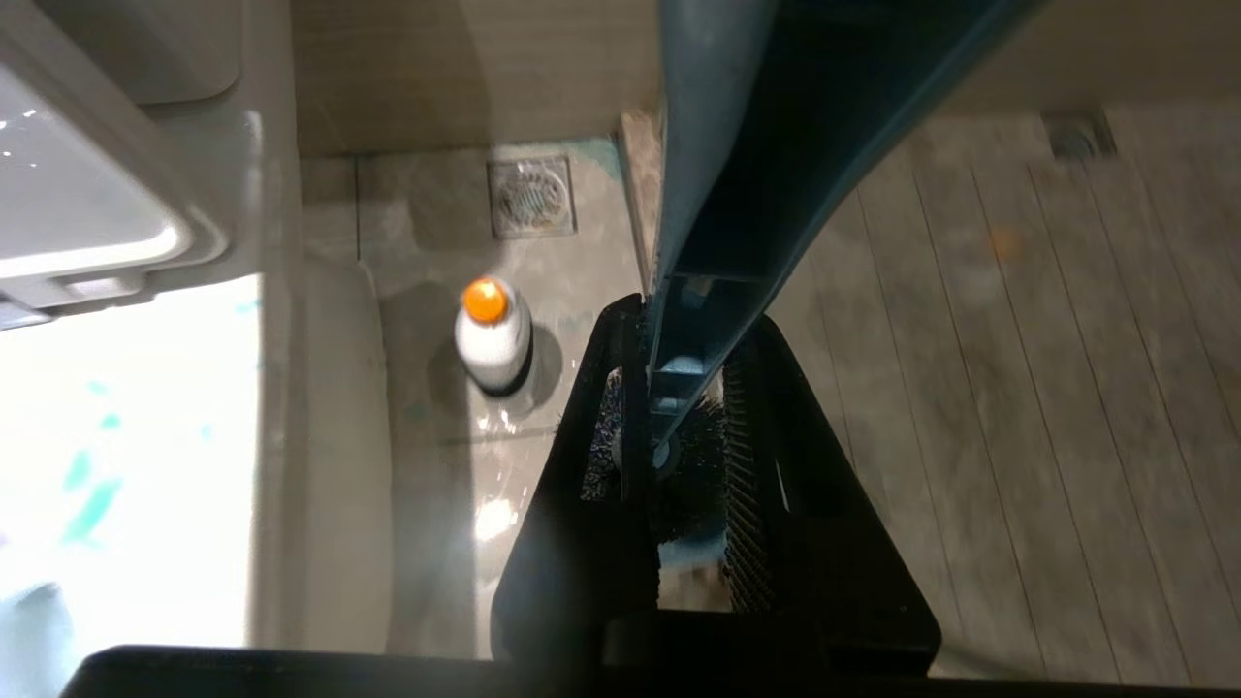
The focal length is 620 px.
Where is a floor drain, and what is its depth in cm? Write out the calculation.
Position in the image: (528, 196)
Edges: (491, 200), (572, 192)
Apparent size = √((572 − 491)² + (200 − 192)²) = 81 px
Real size ≈ 9.6 cm
Depth = focal length × real size ÷ apparent size = 620 × 9.6 ÷ 81 = 73.5 cm
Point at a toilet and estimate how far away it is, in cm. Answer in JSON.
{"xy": [91, 188], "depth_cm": 21.9}
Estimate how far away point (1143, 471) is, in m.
0.69
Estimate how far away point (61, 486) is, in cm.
26.0
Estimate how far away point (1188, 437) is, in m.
0.71
